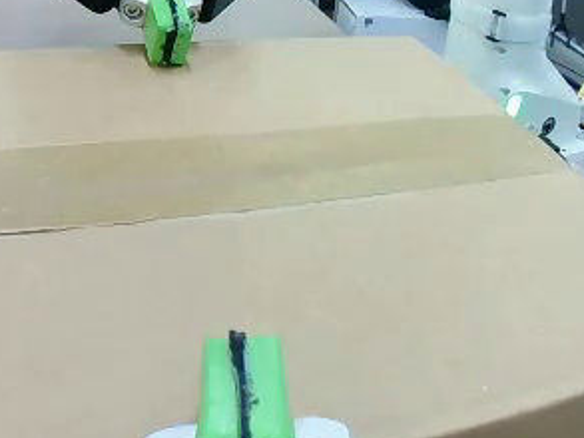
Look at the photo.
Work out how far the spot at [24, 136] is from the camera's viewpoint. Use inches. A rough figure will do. Around 10 inches.
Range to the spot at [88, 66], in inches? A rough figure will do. Around 13 inches.
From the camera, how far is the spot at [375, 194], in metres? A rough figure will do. Around 0.25 metres.
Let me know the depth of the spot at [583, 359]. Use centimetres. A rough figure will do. Around 20 centimetres.
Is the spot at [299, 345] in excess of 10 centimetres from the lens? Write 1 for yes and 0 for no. 1
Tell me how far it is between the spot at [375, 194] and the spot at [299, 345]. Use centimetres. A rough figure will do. Around 8 centimetres.
